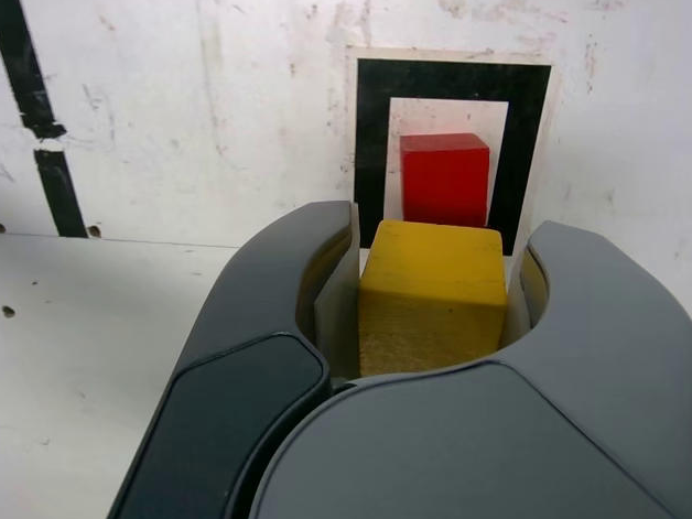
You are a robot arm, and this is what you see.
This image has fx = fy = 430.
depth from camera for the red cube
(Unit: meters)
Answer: 0.20
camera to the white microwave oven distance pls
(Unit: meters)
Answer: Not in this picture.
